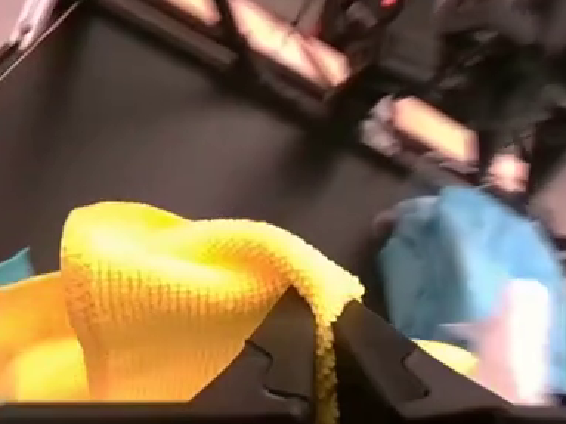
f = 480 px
1. what is distance of the point at (414, 154) to the camera
A. 16.3 cm
B. 33.3 cm
C. 8.0 cm
D. 68.2 cm
D
2. How far into the scene is the point at (358, 310), counting from the camera?
A. 8.8 cm
B. 4.8 cm
A
3. is the point at (324, 377) behind the point at (516, 231) depth-wise
A. Yes
B. No
B
4. Looking at this photo, what's the depth of the point at (444, 392)?
A. 6.1 cm
B. 9.6 cm
A
5. How far do you reckon the point at (516, 231) is from the point at (444, 392)?
A. 22.9 cm
B. 44.0 cm
C. 6.2 cm
D. 11.9 cm
B
6. Say the depth of the point at (237, 344).
A. 19.2 cm
B. 34.7 cm
C. 10.6 cm
C
